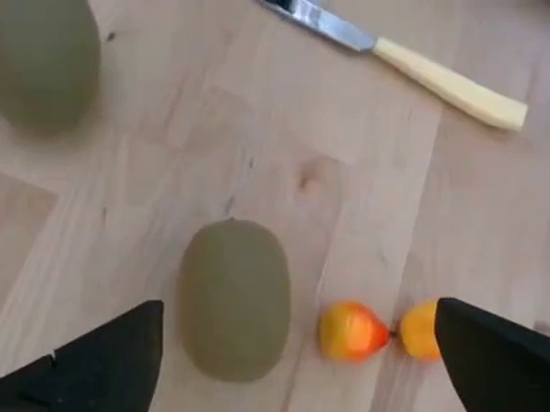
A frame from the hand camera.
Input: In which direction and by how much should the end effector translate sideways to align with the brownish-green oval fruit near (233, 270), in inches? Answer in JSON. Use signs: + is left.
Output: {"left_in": 0.8}
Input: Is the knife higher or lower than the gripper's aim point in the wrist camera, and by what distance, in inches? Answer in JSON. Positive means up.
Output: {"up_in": 1.6}
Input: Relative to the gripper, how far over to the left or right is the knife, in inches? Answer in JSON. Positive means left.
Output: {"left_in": -5.6}
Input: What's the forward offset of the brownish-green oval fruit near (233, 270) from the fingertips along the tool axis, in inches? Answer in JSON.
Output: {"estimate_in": 2.4}
